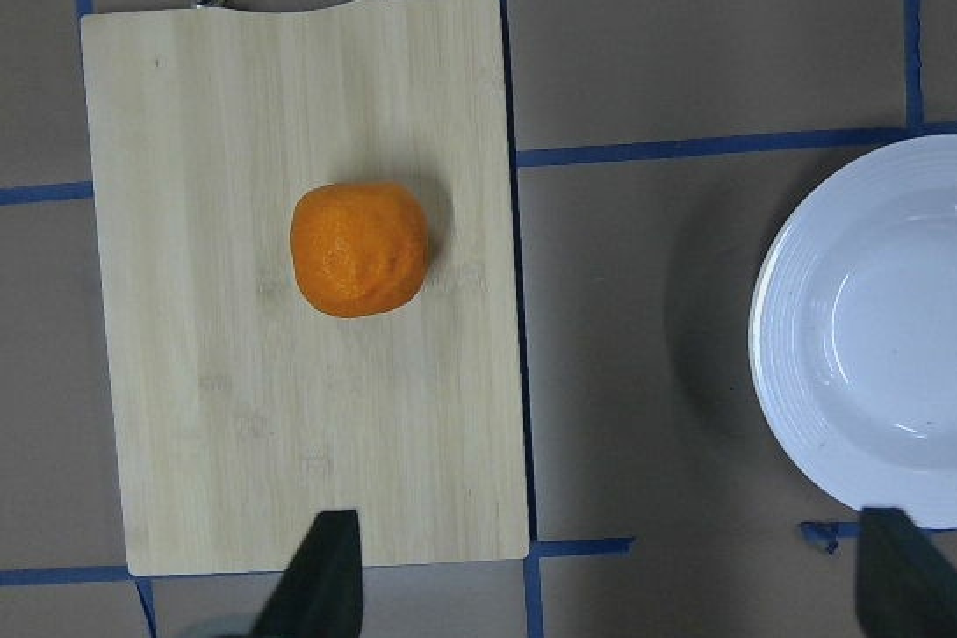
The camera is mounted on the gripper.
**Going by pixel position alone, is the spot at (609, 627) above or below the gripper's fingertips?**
Below.

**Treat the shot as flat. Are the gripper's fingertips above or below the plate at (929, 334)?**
Below.

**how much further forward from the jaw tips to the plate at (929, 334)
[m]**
0.324 m.

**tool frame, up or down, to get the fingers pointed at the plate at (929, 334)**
Down.

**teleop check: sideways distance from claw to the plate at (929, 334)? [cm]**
Right: 22.2 cm.

